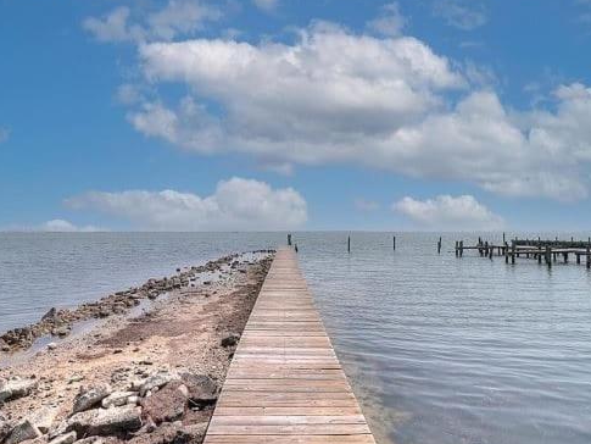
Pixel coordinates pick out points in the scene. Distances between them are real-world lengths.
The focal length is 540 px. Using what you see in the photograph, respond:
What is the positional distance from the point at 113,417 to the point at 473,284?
25.6 metres

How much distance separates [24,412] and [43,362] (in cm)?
421

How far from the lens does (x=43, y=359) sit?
511 inches

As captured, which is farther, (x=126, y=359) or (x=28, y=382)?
(x=126, y=359)

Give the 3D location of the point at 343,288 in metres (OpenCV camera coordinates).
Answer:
(2.46, 3.46, 28.25)

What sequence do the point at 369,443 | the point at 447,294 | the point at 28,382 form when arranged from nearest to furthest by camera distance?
1. the point at 369,443
2. the point at 28,382
3. the point at 447,294

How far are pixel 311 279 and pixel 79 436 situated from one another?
2713cm

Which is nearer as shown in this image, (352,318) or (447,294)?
(352,318)

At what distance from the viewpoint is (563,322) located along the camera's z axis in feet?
57.1

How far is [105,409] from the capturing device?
7398 millimetres

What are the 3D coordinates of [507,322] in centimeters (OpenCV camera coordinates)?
(669, 319, 1727)

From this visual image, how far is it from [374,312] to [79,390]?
11.9 m

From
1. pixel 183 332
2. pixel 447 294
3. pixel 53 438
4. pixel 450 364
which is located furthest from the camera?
pixel 447 294

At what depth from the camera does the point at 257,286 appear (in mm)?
26518

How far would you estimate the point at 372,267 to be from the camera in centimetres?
4414

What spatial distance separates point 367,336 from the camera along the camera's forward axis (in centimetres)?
1506

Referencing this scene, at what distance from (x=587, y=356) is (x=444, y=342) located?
3.23m

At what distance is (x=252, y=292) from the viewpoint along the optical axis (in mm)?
24438

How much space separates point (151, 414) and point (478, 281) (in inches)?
1083

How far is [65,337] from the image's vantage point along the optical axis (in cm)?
1601

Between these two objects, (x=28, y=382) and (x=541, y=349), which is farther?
(x=541, y=349)

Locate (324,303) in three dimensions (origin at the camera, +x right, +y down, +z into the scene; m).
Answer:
(1.20, 3.37, 22.49)

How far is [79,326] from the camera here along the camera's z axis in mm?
17922
